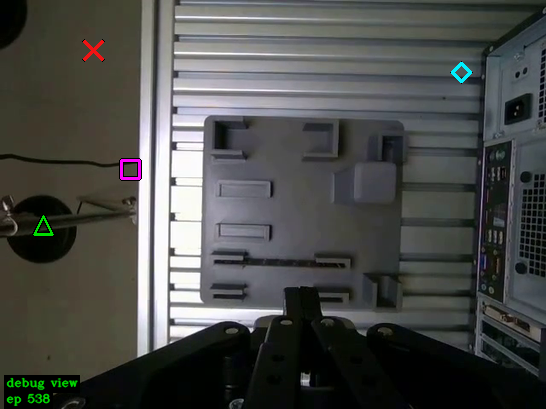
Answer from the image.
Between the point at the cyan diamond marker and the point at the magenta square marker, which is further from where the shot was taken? point at the magenta square marker
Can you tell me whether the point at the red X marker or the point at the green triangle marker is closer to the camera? point at the green triangle marker
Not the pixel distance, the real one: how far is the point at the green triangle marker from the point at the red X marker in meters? 0.891
